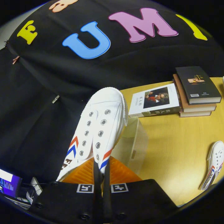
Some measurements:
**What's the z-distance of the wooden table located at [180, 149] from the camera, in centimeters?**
Approx. 31.9 cm.

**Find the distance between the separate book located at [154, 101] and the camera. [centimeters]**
Approx. 49.4 cm.

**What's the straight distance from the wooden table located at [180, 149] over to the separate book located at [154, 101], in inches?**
Approx. 11.8 in.

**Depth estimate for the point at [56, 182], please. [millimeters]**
Approx. 56 mm.

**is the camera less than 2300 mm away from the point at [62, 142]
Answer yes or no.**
Yes.

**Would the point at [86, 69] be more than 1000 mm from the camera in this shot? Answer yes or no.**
No.

